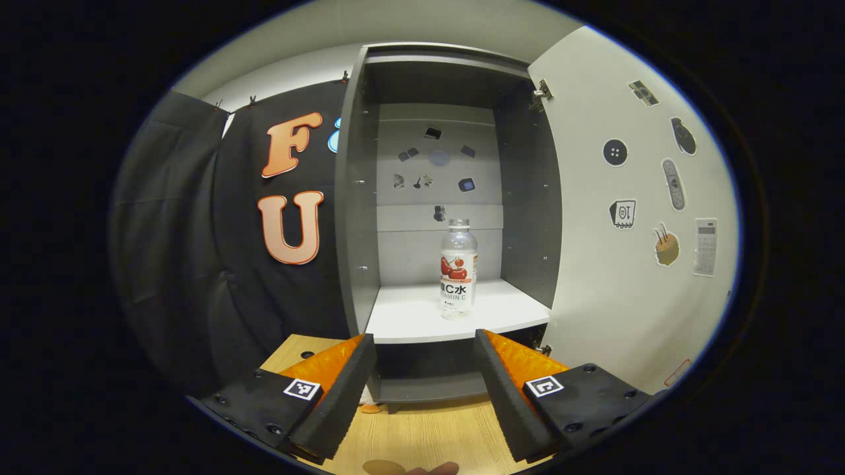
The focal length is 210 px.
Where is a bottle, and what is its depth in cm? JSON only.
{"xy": [459, 246], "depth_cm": 34.7}
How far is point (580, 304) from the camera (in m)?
0.250
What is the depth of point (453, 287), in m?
0.351
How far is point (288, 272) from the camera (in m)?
0.732
